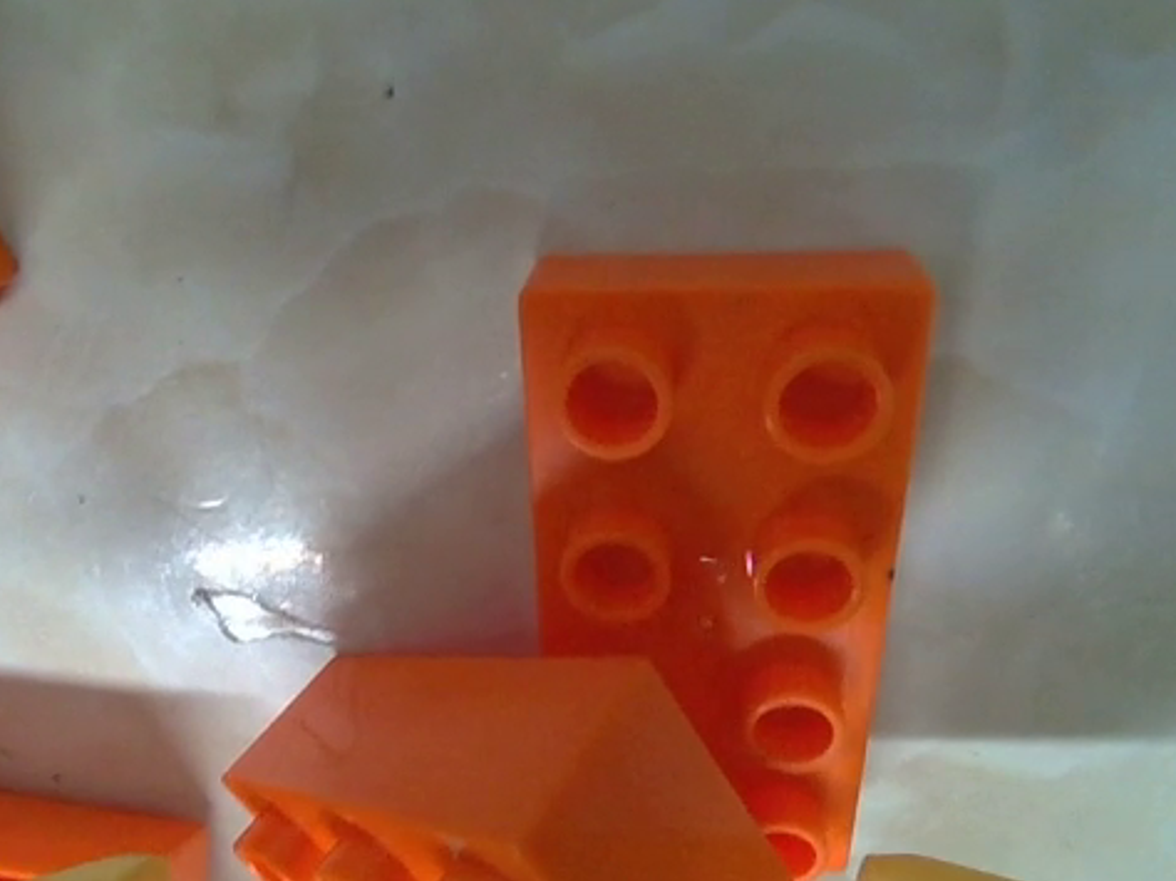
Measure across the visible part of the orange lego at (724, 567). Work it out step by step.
True size ≈ 3.0 cm
Edge pixels: (539, 567), (891, 567)
Apparent size = 891 − 539 = 352 px
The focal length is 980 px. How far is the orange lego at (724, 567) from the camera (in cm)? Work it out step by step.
Depth = focal length × true size / apparent size = 980 × 3.0 / 352 = 8.4 cm
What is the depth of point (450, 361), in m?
0.09
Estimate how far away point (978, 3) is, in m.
0.07
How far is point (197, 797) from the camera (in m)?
0.13
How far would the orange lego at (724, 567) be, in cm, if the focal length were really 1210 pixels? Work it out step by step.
Depth = focal length × true size / apparent size = 1210 × 3.0 / 352 = 10.3 cm
